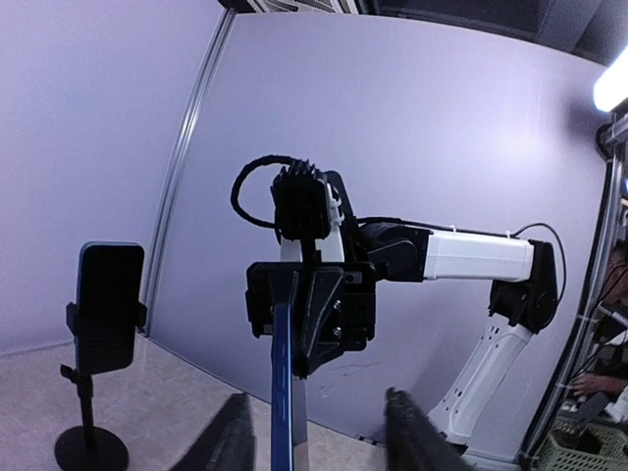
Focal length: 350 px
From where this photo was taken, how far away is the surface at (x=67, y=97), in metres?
About 0.514 metres from the camera.
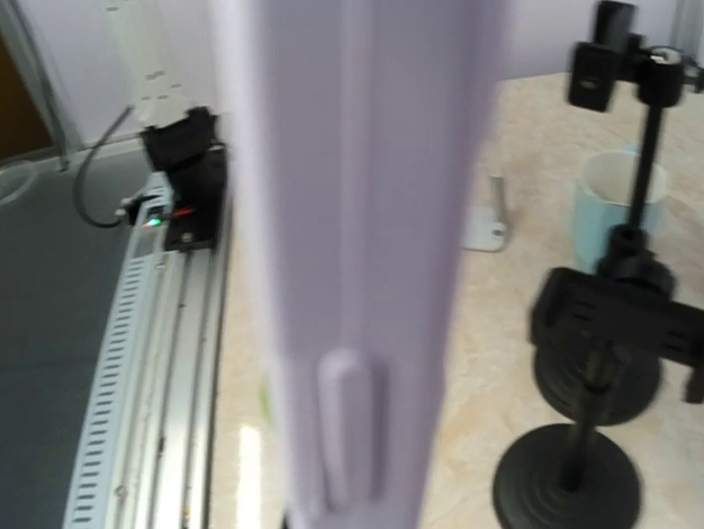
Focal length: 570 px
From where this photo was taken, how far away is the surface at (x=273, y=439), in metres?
About 0.480 metres from the camera.
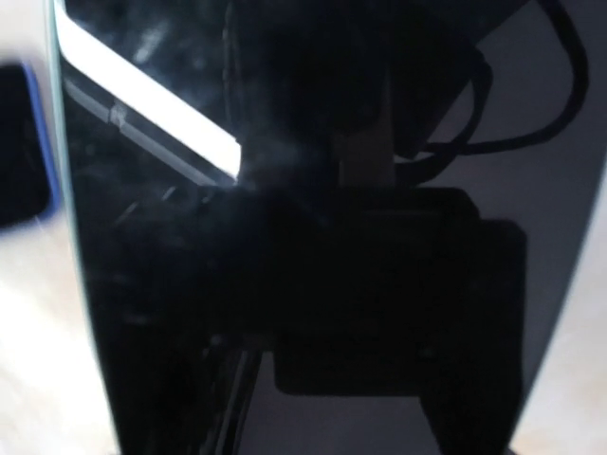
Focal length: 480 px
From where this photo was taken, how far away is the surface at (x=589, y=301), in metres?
About 0.213 metres from the camera.
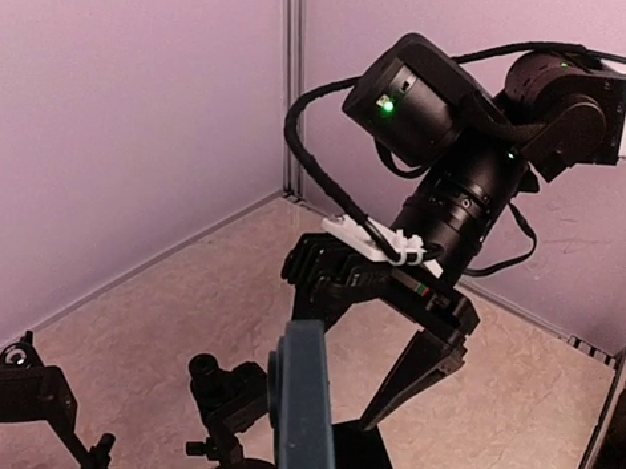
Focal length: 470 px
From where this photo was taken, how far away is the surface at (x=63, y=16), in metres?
About 0.512 metres from the camera.
